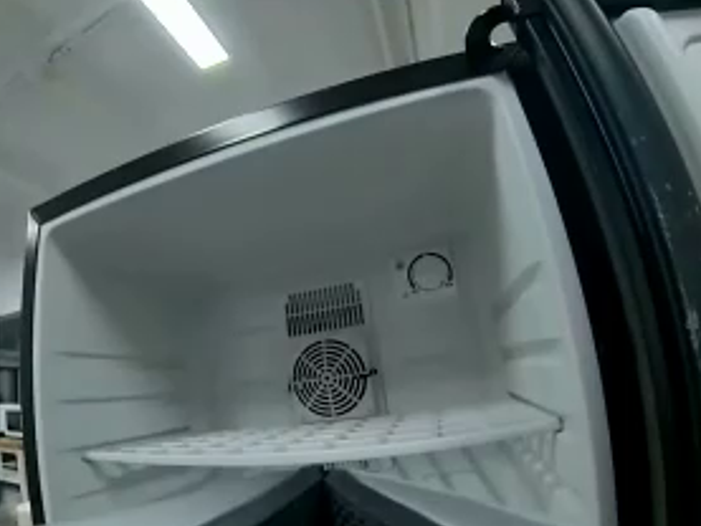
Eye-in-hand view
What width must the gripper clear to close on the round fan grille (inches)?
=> 3.2
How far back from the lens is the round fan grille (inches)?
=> 15.4
